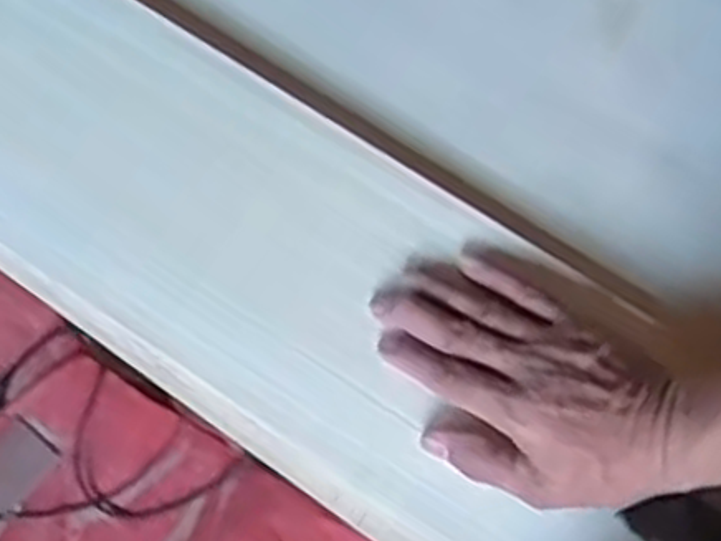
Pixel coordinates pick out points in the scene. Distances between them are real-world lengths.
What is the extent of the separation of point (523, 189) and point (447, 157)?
0.172 feet

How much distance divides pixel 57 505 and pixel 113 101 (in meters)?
0.850

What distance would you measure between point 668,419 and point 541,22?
27.1 cm

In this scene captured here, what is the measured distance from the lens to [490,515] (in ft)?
2.107

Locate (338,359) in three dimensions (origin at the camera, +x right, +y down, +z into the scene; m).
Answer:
(-0.014, 0.053, 0.672)

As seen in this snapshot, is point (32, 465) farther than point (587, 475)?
Yes

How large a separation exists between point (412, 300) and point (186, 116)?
18.7 cm

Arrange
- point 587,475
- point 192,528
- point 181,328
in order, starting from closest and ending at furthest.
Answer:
point 587,475
point 181,328
point 192,528

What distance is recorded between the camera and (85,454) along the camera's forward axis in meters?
1.430

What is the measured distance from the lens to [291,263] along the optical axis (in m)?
0.681

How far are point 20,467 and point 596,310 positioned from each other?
98.0 centimetres

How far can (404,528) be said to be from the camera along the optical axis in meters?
0.654

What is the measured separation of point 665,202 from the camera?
2.297 feet

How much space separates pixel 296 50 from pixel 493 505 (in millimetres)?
318

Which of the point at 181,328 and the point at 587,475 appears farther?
the point at 181,328

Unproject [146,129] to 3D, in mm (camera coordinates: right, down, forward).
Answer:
(-137, -90, 702)

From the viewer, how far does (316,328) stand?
0.676m

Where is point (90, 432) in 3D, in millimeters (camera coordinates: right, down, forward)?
(-354, 211, 1434)

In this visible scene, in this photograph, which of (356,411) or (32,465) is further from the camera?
(32,465)

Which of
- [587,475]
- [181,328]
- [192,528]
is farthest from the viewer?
[192,528]

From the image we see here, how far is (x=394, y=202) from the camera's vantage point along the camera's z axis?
69.1cm

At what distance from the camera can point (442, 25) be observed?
0.719 metres

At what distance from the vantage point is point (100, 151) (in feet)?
2.297
